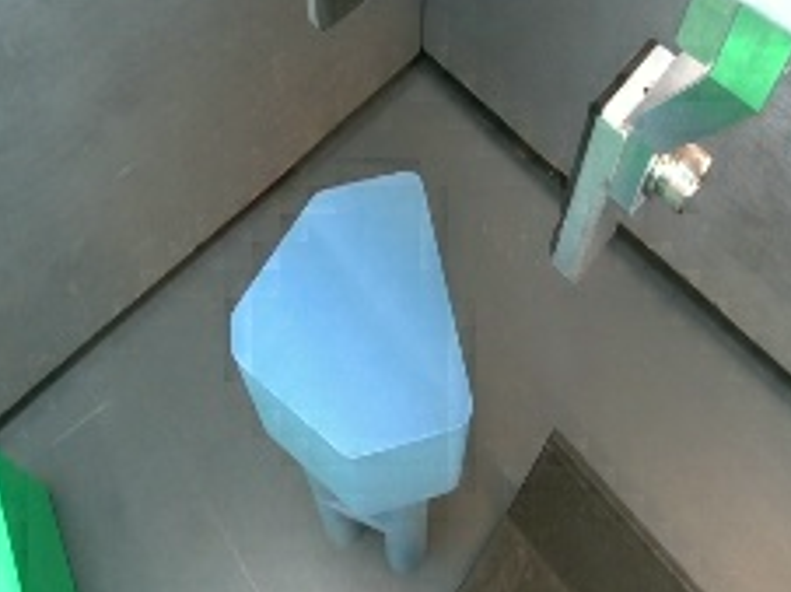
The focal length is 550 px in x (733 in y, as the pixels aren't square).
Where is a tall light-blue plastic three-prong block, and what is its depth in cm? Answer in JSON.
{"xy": [348, 345], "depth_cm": 14.4}
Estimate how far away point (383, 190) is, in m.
0.168
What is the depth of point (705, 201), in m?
0.311
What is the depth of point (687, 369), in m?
0.302
